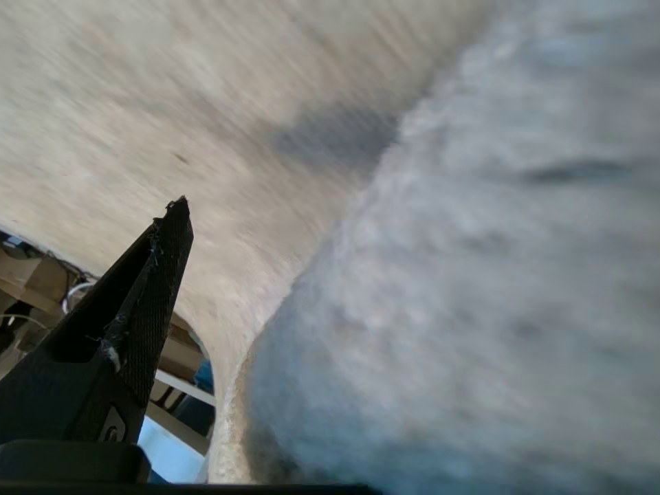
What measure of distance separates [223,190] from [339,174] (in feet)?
0.233

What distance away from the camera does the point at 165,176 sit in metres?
0.208

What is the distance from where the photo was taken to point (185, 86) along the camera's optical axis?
0.134 metres

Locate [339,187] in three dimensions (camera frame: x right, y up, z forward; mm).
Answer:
(3, 20, 148)

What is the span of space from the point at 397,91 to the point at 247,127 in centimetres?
5.5

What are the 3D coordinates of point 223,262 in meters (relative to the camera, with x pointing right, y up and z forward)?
(-0.076, -0.010, 0.323)

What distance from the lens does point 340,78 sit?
0.104 meters

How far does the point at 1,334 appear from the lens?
1.555 m

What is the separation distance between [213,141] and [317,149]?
1.73 inches

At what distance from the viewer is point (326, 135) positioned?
0.415ft

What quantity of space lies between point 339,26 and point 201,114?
6.7 centimetres

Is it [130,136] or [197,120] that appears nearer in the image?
[197,120]

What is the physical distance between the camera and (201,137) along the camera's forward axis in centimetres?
15.8

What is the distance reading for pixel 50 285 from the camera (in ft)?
4.418

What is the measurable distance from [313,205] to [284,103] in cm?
5.3

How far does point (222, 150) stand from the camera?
16.0cm

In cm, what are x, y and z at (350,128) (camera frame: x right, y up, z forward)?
(0.6, 3.1, 12.0)

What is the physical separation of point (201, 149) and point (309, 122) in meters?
0.059

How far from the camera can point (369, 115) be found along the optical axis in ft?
0.370
